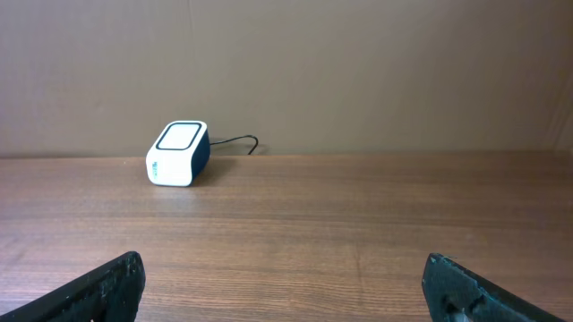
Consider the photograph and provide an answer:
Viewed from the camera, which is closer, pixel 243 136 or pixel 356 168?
pixel 356 168

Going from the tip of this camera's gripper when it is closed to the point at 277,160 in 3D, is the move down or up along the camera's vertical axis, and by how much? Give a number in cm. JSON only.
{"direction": "up", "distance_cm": 3.4}

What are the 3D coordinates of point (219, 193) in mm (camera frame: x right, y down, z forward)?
(-112, 59, 507)

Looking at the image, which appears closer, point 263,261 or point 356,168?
point 263,261

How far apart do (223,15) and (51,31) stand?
358 mm

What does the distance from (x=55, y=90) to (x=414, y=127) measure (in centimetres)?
78.9

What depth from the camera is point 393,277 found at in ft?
1.07

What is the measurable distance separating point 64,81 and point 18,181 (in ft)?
0.74

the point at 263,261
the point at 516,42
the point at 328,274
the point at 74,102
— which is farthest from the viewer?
the point at 74,102

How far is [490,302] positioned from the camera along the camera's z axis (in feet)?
0.21

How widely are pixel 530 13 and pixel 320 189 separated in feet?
1.61

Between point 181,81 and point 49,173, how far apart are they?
0.34 metres

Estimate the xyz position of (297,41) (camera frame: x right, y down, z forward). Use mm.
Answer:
(27, -229, 560)

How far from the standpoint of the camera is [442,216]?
0.42 m

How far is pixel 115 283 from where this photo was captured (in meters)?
0.08

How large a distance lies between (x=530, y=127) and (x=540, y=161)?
0.249 ft

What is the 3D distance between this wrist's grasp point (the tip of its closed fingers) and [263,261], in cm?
27.7

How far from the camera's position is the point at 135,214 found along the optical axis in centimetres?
46.0

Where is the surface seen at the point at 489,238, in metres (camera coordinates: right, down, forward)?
(0.269, 0.103, 0.376)

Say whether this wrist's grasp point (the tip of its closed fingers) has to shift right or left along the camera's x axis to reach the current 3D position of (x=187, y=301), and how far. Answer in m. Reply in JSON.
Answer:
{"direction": "left", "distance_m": 0.103}

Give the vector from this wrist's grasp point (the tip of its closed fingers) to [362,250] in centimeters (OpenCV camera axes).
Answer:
(9.9, 8.0, 27.2)

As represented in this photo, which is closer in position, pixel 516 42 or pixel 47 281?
pixel 47 281

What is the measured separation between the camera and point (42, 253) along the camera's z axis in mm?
385

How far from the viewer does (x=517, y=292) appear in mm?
302

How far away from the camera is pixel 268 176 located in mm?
555

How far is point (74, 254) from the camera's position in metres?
0.38

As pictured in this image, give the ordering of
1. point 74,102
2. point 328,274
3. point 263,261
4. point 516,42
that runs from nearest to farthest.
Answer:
1. point 328,274
2. point 263,261
3. point 516,42
4. point 74,102
